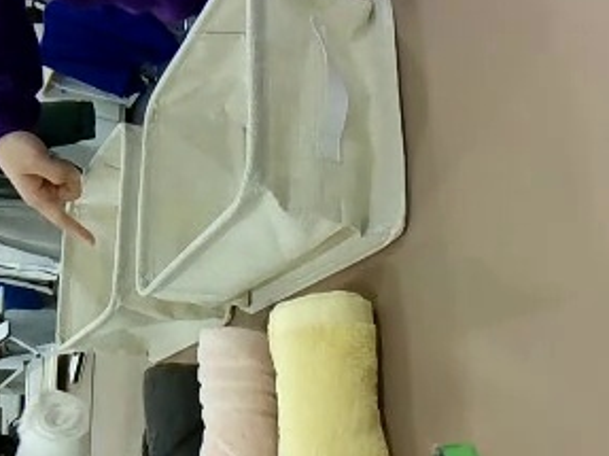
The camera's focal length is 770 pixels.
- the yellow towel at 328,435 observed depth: 0.51 m.
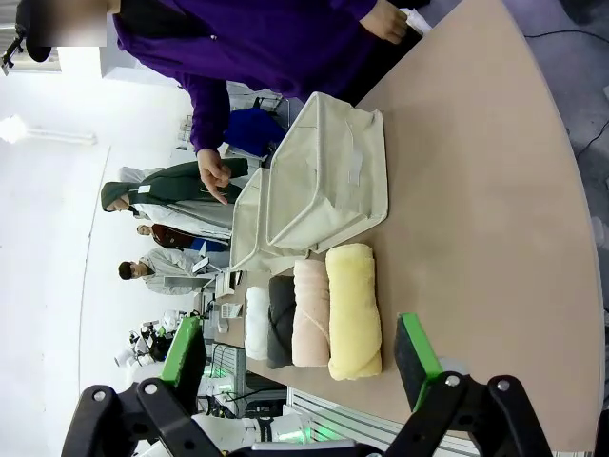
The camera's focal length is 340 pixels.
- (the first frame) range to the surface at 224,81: 0.75 m.
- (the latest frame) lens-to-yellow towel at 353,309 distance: 0.51 m.
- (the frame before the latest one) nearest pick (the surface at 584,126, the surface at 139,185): The surface at 584,126.
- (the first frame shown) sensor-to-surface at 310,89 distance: 0.56 m.
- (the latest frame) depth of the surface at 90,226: 4.48 m.
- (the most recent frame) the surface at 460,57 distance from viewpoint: 0.42 m.
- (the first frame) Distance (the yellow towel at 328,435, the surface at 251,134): 0.21 m.
